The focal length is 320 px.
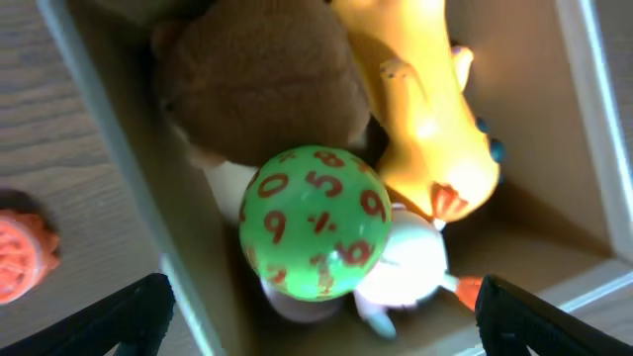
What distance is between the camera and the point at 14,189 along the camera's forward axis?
0.195 m

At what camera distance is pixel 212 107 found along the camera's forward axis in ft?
0.434

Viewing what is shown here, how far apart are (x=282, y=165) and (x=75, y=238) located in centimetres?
16.8

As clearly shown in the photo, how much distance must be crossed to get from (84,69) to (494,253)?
214 mm

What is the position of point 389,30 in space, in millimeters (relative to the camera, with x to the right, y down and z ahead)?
(33, -70, 152)

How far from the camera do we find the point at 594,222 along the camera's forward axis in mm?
150

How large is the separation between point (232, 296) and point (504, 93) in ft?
0.601

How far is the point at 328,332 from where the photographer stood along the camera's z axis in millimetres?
169

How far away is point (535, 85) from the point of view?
154 millimetres

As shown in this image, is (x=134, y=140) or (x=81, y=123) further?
(x=81, y=123)

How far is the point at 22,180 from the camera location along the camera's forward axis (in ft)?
0.640

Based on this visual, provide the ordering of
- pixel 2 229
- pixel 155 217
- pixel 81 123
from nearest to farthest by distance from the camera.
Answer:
pixel 155 217
pixel 2 229
pixel 81 123

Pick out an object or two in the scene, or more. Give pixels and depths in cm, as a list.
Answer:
- brown plush (263, 84): 13.1 cm
- yellow toy (425, 118): 15.1 cm
- white toy (410, 267): 15.2 cm

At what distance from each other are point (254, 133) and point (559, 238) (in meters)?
0.173

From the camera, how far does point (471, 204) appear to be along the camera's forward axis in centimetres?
16.5

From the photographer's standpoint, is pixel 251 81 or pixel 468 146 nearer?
pixel 251 81

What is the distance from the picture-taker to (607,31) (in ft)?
0.784

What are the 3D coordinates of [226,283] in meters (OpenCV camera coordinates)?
(-0.048, 0.054, 0.166)
